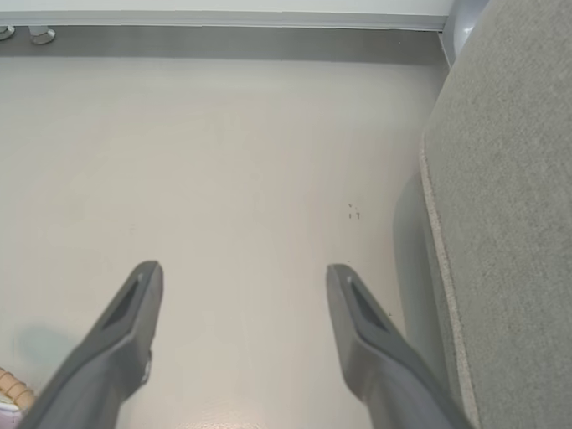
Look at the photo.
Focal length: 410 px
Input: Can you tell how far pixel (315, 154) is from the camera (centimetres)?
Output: Close to 50.0 centimetres.
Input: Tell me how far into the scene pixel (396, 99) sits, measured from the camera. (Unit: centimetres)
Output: It's about 56.1 centimetres away.
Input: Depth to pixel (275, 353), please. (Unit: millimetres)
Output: Looks like 365 millimetres.
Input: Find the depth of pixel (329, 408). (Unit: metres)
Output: It's 0.342 metres away.
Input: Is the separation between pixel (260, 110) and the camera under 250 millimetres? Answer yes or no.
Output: No
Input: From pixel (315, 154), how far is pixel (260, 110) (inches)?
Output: approx 3.9 inches
